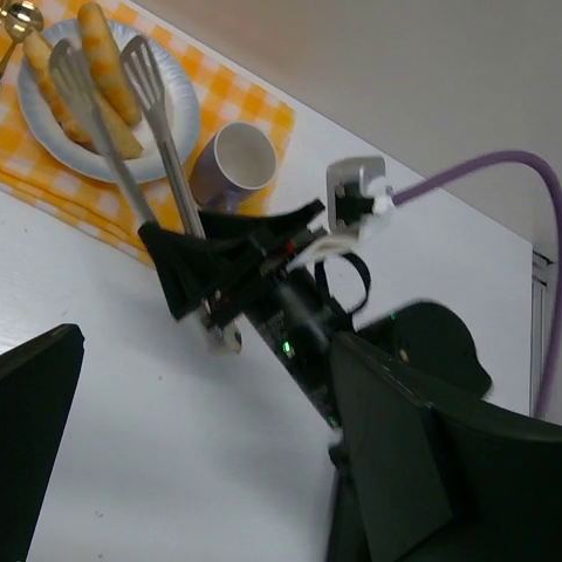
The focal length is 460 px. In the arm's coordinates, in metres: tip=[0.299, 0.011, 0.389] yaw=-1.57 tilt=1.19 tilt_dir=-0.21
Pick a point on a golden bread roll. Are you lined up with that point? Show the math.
Golden bread roll: at (36, 47)
Going straight down, the gripper lands at: (52, 383)
Error right in the image ≈ -0.058 m
Error up in the image ≈ 0.320 m
Image right, in the arm's axes = (cos(yaw), sin(yaw)) = (cos(-1.57), sin(-1.57)) = (0.001, -1.000)
Image up, in the arm's axes = (-sin(yaw), cos(yaw)) = (1.000, 0.001)
Move = error right * image right + error up * image up = -0.058 * (0.001, -1.000) + 0.320 * (1.000, 0.001) = (0.320, 0.058) m
New position = tip + move = (0.299, 0.011) + (0.320, 0.058) = (0.619, 0.069) m
Length of the move = sqrt(0.320^2 + 0.058^2) = 0.325 m
Lined up (within 0.02 m)? 0.325 >= 0.02, so no
